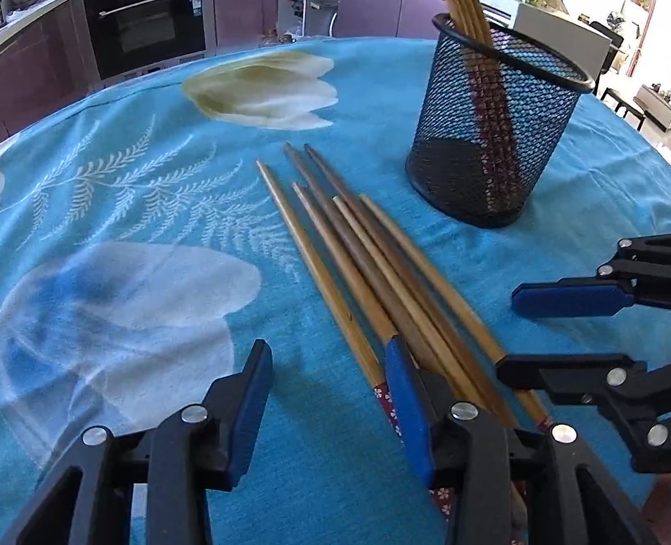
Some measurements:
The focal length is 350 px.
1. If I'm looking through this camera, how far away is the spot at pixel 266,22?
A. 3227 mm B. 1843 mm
B.
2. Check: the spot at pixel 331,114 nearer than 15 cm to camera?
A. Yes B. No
B.
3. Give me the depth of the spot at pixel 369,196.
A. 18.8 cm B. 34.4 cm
A.
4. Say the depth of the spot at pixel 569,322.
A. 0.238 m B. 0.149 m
B.
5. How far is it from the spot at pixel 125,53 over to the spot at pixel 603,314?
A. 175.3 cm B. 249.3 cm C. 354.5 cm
B.
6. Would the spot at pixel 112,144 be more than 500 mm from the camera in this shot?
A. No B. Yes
A.
